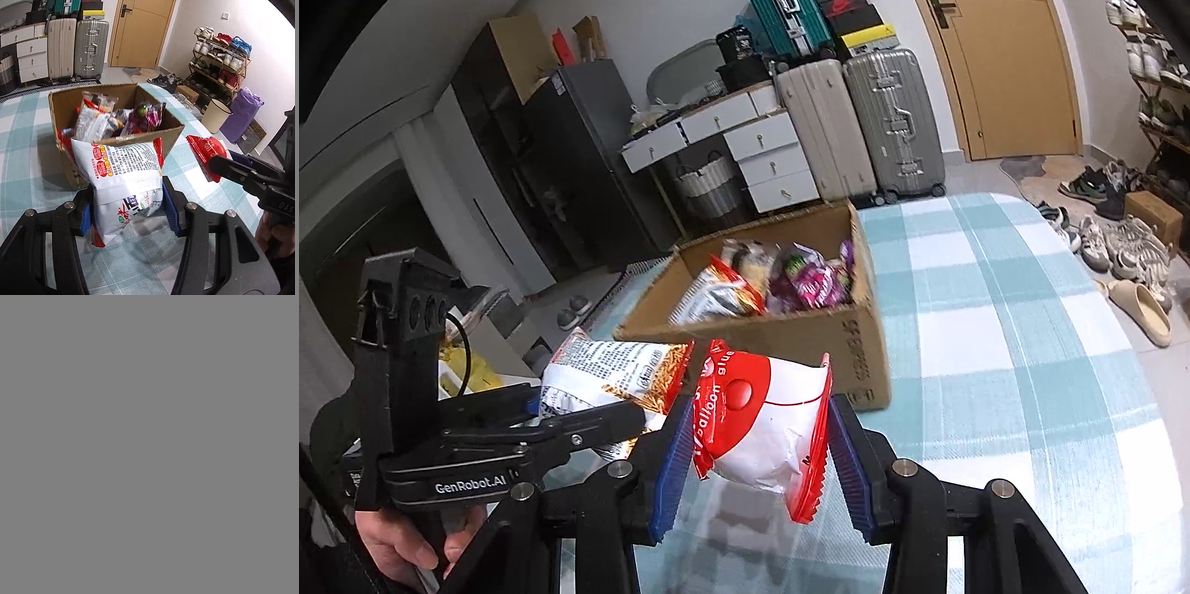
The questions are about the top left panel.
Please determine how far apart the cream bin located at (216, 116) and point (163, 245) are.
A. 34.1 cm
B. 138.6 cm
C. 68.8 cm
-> B.
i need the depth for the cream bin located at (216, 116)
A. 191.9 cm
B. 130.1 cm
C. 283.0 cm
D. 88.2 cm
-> B.
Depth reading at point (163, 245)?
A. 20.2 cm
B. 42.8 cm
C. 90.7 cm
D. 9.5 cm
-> A.
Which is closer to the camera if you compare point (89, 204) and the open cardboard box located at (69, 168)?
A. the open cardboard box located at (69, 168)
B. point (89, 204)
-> B.
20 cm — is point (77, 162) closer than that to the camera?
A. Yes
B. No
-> A.
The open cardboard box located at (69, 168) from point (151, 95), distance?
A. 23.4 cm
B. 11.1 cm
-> A.
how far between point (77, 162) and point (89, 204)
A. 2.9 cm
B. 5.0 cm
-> A.
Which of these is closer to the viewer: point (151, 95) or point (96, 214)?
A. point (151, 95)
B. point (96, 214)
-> B.
